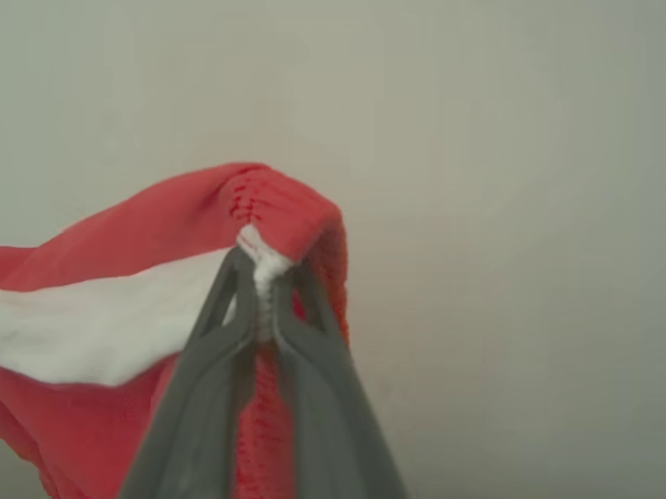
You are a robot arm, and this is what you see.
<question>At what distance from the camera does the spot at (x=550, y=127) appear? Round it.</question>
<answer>About 12 inches.</answer>
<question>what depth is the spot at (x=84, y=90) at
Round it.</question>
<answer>About 15 inches.</answer>
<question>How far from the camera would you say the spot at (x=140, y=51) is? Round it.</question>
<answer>About 14 inches.</answer>
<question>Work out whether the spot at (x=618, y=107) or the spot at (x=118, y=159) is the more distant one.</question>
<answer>The spot at (x=118, y=159).</answer>
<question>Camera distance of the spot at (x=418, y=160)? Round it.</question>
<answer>About 13 inches.</answer>
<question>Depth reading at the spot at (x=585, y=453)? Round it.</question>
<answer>About 15 inches.</answer>
